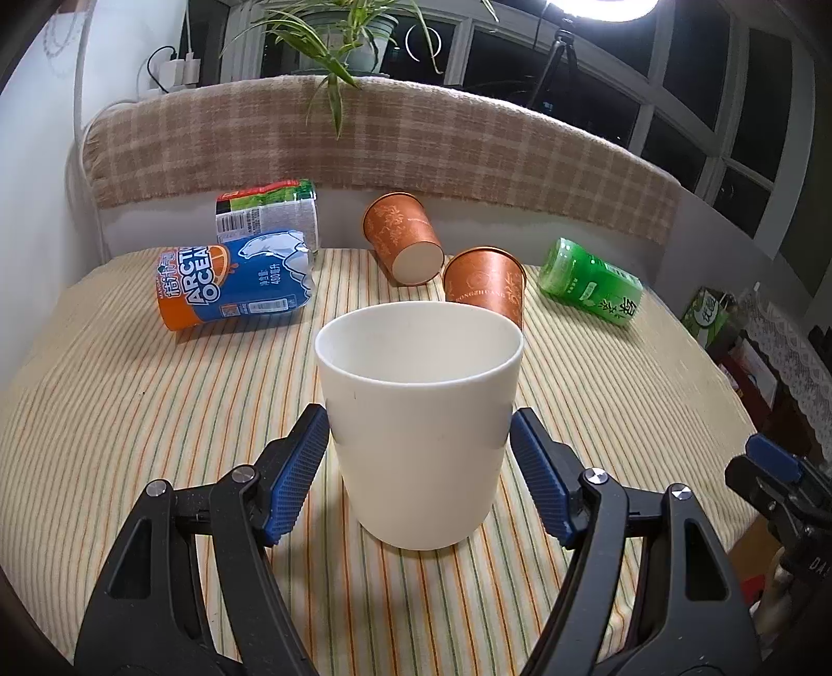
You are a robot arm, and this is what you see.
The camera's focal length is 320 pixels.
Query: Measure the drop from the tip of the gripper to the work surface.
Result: ~61mm.
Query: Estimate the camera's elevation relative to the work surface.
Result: ~171mm.
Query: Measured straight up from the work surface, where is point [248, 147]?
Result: ~109mm.
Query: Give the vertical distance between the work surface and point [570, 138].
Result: ~177mm.
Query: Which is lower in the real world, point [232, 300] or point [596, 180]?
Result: Point [232, 300].
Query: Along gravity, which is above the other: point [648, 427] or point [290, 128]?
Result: Point [290, 128].
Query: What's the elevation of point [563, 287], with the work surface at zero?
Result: ~24mm.
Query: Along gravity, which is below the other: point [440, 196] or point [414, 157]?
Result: Point [440, 196].
